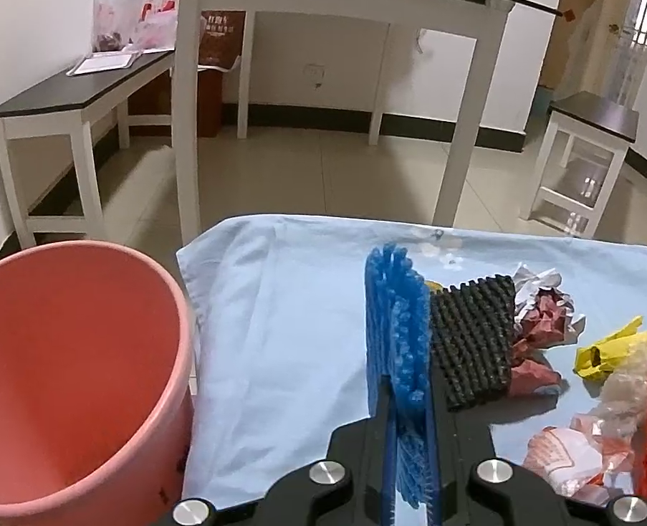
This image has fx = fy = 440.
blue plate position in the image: can't see any blue plate
more distant: the surface at <282, 294> or the surface at <625, 56>: the surface at <625, 56>
